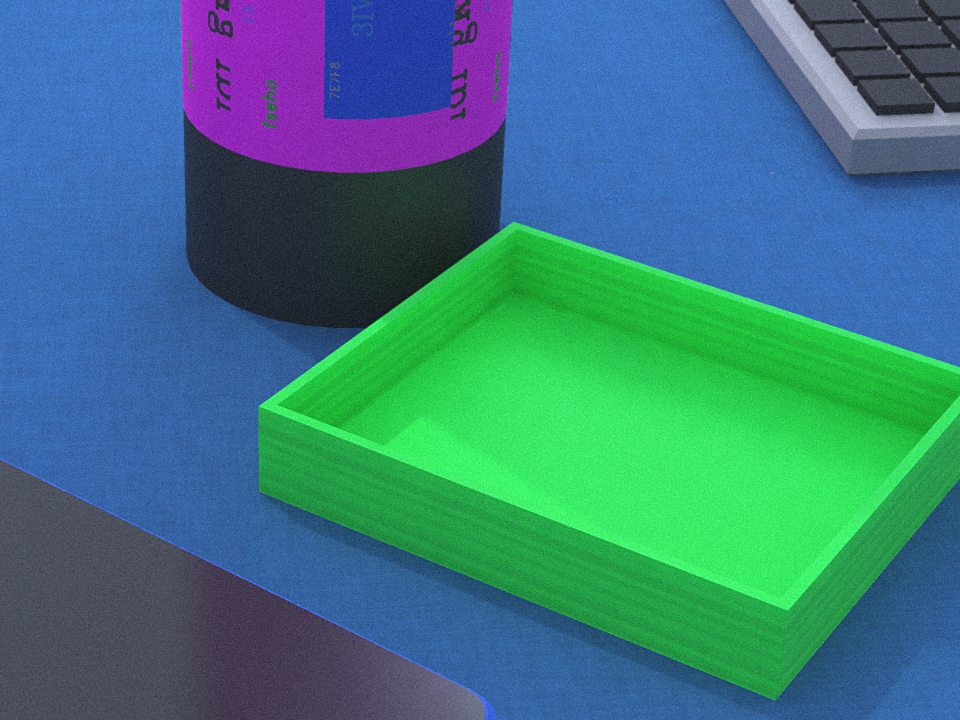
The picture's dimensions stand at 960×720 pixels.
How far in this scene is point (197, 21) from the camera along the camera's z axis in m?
0.530

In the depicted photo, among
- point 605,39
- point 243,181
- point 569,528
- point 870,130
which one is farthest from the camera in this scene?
point 605,39

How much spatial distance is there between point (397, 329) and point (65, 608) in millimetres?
109

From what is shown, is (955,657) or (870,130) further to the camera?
(870,130)

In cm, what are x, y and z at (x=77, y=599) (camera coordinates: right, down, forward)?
(-7.5, 4.5, 44.3)

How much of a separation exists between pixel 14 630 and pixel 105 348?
0.115 meters

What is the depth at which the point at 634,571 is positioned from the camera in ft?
1.460

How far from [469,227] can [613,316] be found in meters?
0.040

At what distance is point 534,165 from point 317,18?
128mm

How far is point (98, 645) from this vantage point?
43.1 cm

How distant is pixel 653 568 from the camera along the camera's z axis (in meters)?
0.442

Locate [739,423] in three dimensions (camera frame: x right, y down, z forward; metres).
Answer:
(0.056, 0.014, 0.516)

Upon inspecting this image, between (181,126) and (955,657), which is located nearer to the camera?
(955,657)

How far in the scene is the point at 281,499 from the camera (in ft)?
1.601

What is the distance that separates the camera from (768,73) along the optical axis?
2.247ft

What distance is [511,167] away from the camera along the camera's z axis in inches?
24.61

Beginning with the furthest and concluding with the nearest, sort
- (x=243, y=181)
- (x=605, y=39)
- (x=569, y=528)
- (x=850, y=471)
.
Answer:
(x=605, y=39) > (x=243, y=181) > (x=850, y=471) > (x=569, y=528)

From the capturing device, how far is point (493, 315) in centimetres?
55.2

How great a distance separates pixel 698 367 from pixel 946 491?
65 millimetres

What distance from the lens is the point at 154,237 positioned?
583 mm

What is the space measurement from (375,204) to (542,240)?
0.135 ft

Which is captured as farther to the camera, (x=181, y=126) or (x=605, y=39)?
(x=605, y=39)

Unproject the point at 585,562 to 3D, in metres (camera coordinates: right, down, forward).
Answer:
(0.020, 0.038, 0.451)
